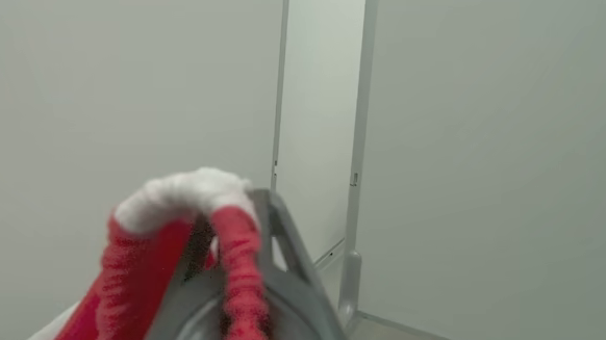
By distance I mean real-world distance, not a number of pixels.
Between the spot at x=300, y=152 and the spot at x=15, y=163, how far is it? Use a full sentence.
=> distance from the spot at x=15, y=163 to the spot at x=300, y=152 is roughly 70.5 cm
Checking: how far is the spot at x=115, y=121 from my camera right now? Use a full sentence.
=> The distance between the camera and the spot at x=115, y=121 comes out to 82.6 cm.
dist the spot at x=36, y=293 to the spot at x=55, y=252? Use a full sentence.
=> As the crow flies, the spot at x=36, y=293 to the spot at x=55, y=252 is 6.9 cm.
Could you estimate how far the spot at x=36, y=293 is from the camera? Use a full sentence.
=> The distance between the lens and the spot at x=36, y=293 is 75.8 cm.
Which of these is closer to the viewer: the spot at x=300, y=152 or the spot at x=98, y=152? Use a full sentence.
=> Checking the spot at x=300, y=152 against the spot at x=98, y=152, the one with less depth is the spot at x=98, y=152.
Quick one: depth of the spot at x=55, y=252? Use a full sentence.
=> The camera depth at the spot at x=55, y=252 is 77.6 cm.
